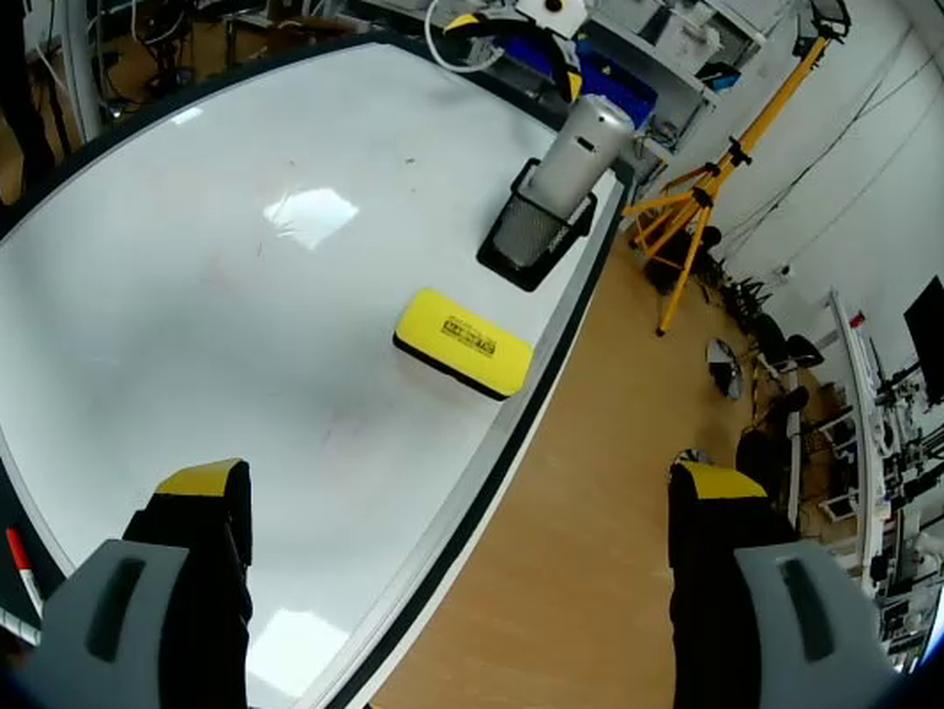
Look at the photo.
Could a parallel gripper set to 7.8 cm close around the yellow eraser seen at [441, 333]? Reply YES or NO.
YES
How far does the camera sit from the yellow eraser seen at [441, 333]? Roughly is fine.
29 cm
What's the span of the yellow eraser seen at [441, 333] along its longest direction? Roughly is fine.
11 cm
